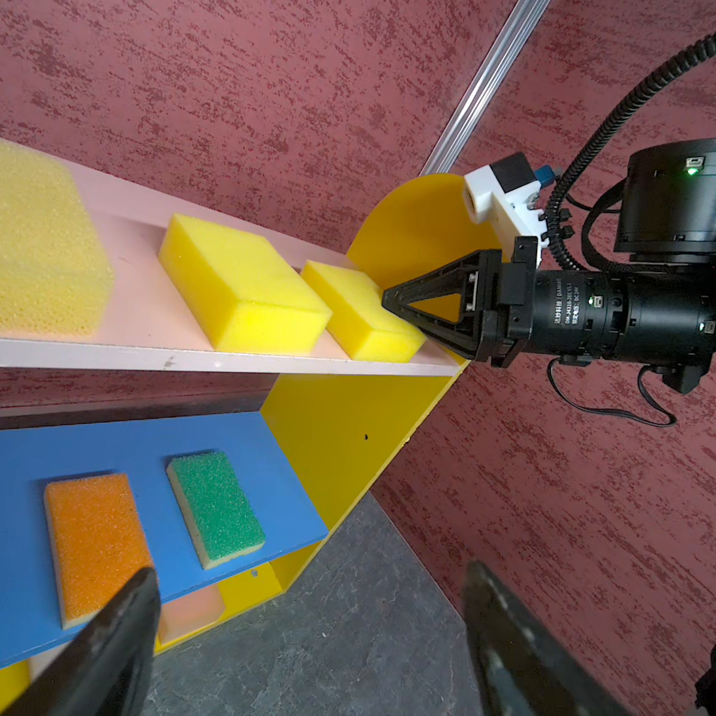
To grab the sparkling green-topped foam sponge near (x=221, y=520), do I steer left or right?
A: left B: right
A: left
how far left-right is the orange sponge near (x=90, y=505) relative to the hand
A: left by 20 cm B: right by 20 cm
A: left by 20 cm
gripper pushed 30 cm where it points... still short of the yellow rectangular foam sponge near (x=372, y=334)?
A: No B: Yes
A: No
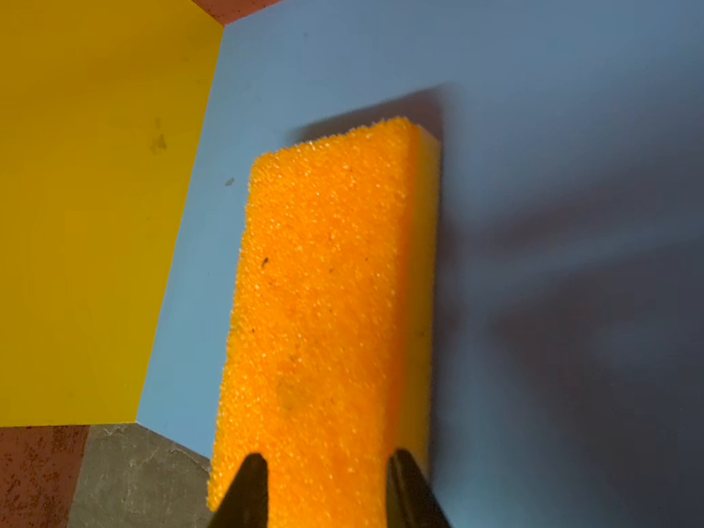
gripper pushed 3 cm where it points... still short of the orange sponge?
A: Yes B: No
A: Yes
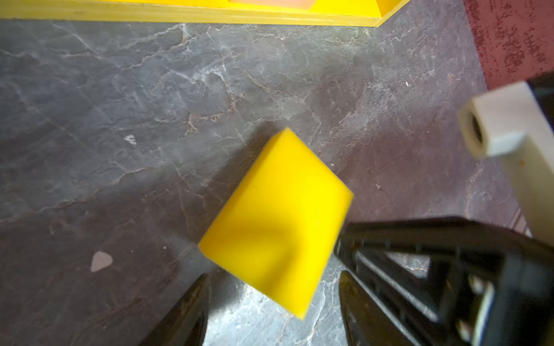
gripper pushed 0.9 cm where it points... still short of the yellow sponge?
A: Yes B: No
A: Yes
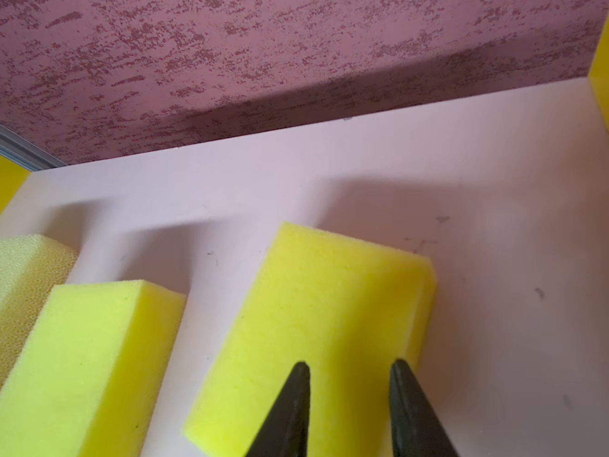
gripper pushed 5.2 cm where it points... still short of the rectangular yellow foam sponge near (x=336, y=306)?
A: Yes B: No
B: No
